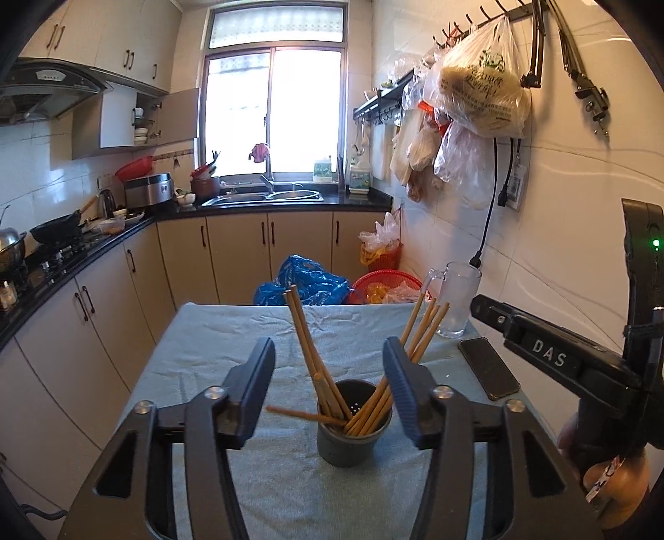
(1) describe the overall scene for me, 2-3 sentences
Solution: A kitchen seen from between two dark gripper jaws, with beige cabinets, a dark L-shaped counter and a sink under a bright window. In front is a table covered with a light blue cloth, holding a dark cup of wooden sticks, a clear glass mug and a phone-like black slab. Plastic bags hang from a rack on the tiled wall to the right.
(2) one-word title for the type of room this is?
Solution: Kitchen
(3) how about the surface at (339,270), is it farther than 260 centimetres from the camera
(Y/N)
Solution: N
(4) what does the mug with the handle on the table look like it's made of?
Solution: Clear glass
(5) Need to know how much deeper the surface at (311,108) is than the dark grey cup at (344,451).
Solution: 143.2 centimetres
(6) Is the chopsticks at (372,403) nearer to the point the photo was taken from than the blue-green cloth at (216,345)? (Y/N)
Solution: Y
